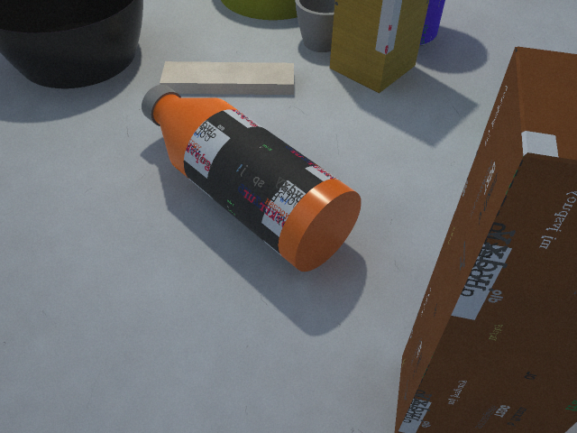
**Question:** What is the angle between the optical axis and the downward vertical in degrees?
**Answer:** 41

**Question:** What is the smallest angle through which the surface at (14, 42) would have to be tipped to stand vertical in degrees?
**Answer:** 8

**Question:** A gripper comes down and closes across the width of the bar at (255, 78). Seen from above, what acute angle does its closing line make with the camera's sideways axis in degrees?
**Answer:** 89

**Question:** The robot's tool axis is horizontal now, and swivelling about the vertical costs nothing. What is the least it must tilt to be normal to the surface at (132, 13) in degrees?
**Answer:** 8

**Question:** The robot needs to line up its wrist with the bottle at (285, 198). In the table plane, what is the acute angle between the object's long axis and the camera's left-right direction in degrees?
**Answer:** 45

